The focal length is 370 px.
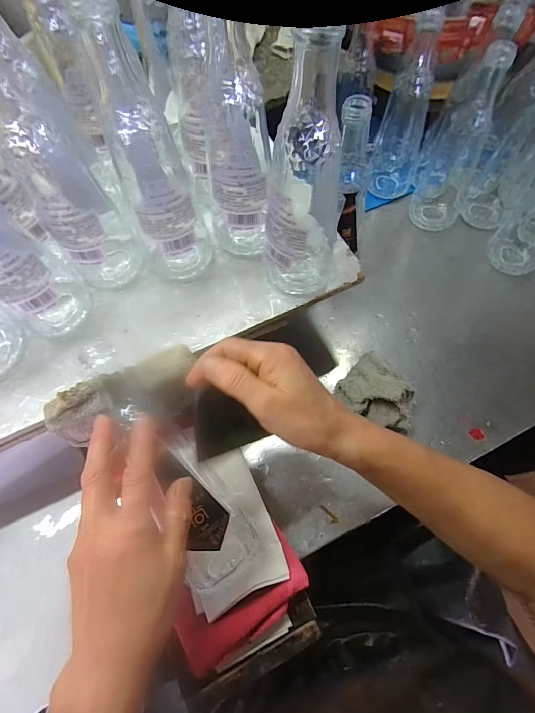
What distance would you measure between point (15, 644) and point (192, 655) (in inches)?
7.69

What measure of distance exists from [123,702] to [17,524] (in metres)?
0.265

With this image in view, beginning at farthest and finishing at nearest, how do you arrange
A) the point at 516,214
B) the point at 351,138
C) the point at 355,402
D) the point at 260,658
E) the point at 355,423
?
the point at 516,214
the point at 355,402
the point at 351,138
the point at 260,658
the point at 355,423

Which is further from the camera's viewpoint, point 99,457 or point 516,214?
point 516,214

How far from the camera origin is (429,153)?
1.614ft

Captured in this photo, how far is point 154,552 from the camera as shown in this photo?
0.233 m

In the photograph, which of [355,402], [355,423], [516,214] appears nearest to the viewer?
[355,423]

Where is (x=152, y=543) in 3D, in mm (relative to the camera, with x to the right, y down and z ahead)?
(-74, 120, 234)

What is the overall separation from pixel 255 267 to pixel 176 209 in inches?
4.02

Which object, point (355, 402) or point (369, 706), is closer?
point (369, 706)

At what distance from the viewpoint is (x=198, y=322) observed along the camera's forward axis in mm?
351

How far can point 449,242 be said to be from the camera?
1.701 ft

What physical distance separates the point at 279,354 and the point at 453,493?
6.24 inches

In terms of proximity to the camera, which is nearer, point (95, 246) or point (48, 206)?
point (48, 206)

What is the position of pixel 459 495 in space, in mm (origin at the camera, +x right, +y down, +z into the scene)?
(137, 99, 260)

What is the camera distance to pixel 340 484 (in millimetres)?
394

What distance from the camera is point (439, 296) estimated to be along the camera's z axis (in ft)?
1.581

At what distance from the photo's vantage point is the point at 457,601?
41.1 cm

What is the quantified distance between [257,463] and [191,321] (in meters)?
0.172

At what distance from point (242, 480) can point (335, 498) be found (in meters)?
0.112

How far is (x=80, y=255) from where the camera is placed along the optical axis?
0.320 metres

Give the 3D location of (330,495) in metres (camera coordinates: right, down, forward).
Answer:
(0.068, 0.149, 0.390)

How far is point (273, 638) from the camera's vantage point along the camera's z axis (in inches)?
12.13
